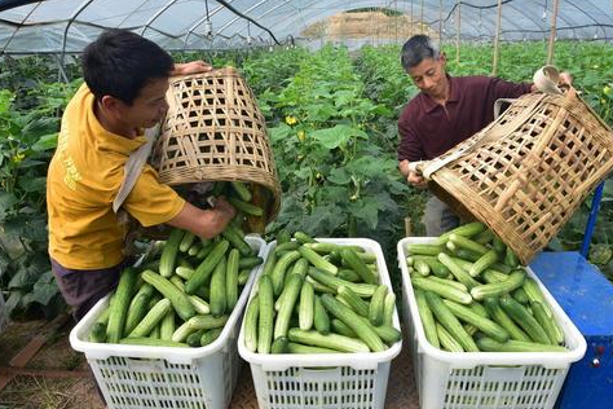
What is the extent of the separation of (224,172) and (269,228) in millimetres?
2053

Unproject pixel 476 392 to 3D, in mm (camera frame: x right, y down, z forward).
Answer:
(828, 911, 2209)

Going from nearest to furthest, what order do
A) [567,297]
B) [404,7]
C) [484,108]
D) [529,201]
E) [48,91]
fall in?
1. [529,201]
2. [567,297]
3. [484,108]
4. [48,91]
5. [404,7]

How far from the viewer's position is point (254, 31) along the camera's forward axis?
2355cm

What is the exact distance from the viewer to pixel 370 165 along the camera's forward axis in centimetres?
359

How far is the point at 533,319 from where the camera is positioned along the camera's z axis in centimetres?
225

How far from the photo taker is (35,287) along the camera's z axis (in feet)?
12.8

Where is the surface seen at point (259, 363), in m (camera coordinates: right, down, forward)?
(-0.21, 0.71, 2.11)

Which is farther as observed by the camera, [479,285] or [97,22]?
[97,22]

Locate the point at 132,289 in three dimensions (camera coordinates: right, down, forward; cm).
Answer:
(-95, 46, 261)

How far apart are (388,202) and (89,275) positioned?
7.36 feet

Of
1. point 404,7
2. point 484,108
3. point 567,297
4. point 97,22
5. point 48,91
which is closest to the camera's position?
point 567,297

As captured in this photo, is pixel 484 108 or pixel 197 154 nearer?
pixel 197 154

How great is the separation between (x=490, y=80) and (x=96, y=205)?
2915 millimetres

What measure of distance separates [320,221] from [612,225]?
9.36 feet

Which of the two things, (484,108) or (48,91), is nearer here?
(484,108)

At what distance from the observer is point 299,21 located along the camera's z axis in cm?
2719

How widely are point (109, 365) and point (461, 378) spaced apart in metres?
1.71

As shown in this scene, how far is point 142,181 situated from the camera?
2.17 metres

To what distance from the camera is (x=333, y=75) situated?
286 inches

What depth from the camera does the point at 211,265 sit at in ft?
8.57

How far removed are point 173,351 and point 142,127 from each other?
105 centimetres

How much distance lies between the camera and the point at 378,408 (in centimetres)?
234
